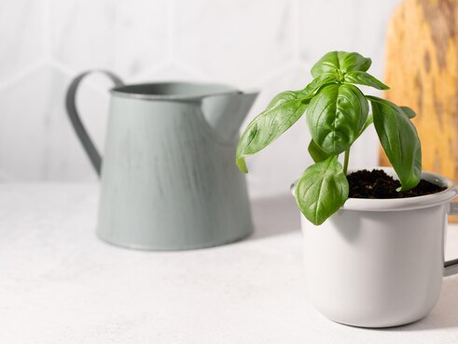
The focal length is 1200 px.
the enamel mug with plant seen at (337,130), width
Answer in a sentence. The true width of the enamel mug with plant seen at (337,130) is 0.095 metres.
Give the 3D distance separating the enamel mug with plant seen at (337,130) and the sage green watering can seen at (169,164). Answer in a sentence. The enamel mug with plant seen at (337,130) and the sage green watering can seen at (169,164) are 0.201 metres apart.
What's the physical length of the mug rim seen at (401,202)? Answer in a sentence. The physical length of the mug rim seen at (401,202) comes to roughly 0.090 metres.
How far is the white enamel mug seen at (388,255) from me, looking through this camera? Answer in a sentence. Seen from the camera, the white enamel mug seen at (388,255) lies at a depth of 0.661 metres.
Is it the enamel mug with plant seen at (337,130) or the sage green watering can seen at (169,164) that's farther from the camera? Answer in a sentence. In this photo, of the enamel mug with plant seen at (337,130) and the sage green watering can seen at (169,164), the more distant one is the sage green watering can.
